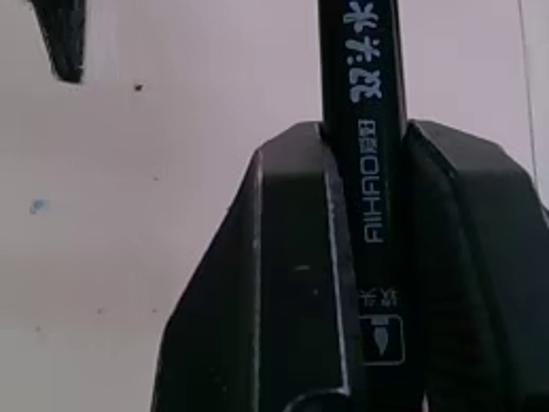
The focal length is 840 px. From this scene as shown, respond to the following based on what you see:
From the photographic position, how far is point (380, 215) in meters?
0.090

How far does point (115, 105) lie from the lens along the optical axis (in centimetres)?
19.2

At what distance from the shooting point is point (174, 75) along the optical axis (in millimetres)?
205

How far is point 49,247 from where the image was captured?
0.176 m

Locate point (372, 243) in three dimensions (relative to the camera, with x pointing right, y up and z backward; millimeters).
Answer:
(10, -4, -89)

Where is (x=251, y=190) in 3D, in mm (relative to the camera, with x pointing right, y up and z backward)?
(-2, 2, -80)

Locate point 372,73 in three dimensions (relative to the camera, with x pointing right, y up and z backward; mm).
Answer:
(11, 15, -93)

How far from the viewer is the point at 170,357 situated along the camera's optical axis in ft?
0.216

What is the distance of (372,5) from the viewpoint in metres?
0.094

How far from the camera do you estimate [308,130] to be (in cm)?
9.8

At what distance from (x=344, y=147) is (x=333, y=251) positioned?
0.024 meters

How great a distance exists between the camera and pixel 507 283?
2.63 inches

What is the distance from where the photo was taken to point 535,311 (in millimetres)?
65
